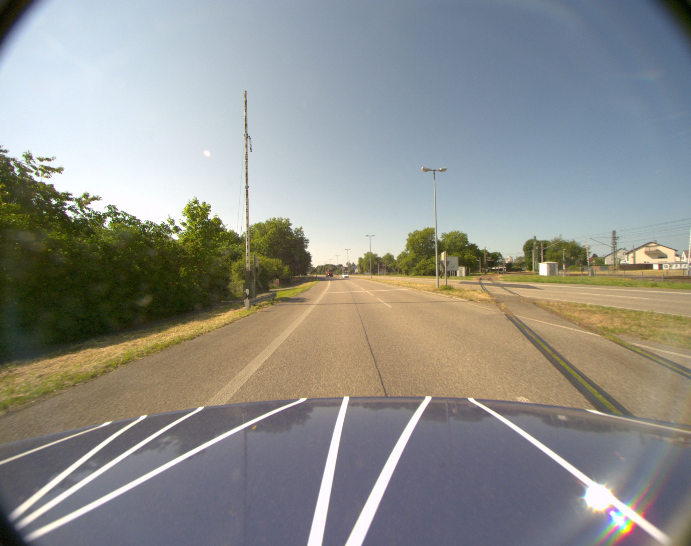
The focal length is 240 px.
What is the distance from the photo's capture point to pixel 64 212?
11304 millimetres

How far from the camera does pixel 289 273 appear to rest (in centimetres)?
5042

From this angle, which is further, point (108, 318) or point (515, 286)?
point (515, 286)

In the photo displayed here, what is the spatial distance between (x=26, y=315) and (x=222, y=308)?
9172 mm

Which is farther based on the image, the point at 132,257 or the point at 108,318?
the point at 132,257

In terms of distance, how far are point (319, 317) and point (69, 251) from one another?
8.76m

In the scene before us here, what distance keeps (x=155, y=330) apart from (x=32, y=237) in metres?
4.47

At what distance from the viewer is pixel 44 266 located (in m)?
8.36

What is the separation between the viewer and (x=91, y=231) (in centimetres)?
1178

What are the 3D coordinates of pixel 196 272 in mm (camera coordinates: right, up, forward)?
(-10343, 209, 16680)

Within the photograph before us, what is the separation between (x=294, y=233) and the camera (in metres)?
62.4

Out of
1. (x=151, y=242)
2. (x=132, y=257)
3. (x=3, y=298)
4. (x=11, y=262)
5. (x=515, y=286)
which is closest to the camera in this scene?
(x=11, y=262)

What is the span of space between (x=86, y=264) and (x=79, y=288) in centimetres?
104

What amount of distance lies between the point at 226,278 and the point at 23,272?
35.6 ft

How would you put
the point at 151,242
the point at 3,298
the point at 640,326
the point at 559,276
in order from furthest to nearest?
the point at 559,276, the point at 151,242, the point at 3,298, the point at 640,326

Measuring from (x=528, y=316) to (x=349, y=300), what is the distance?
9231mm

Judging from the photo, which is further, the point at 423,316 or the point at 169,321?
the point at 169,321

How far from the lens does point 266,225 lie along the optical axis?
62.7 m

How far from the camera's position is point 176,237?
651 inches

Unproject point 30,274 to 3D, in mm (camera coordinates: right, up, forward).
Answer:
(-9957, 25, 7641)

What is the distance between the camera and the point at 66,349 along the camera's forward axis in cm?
738

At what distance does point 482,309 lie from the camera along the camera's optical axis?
10309mm

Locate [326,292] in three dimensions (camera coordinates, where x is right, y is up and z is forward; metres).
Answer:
(-1.84, -1.53, 22.40)
